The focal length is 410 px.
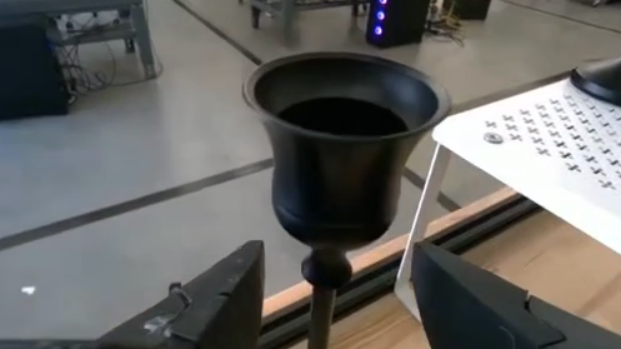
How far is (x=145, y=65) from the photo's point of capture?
2635mm

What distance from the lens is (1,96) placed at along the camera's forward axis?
6.798ft

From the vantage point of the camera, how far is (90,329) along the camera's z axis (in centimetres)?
117.3

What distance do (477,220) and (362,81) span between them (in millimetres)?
320

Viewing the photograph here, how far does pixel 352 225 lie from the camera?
0.094 meters

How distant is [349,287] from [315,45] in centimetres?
334.7

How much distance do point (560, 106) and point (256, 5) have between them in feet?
12.535

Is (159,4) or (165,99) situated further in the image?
(159,4)

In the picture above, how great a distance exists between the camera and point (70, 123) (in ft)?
7.116

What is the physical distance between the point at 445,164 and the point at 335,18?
420.2 cm

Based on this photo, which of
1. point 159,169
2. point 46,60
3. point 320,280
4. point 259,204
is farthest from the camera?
point 46,60

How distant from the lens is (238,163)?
1.941 m

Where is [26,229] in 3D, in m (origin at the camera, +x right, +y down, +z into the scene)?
(-1.089, 0.210, 1.510)

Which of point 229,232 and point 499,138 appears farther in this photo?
point 229,232

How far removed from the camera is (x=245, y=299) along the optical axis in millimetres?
80

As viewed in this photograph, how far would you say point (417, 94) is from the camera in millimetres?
99

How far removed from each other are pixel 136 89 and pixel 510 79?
2.646 metres

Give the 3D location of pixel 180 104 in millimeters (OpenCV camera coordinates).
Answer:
(-776, -415, 2425)

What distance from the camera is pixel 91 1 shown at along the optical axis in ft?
7.162

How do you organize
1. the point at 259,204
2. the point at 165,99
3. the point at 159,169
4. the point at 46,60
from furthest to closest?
the point at 165,99
the point at 46,60
the point at 159,169
the point at 259,204

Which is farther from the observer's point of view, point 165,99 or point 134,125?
point 165,99

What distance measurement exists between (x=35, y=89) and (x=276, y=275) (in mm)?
1710

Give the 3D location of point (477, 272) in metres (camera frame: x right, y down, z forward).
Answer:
(0.034, 0.020, 0.082)
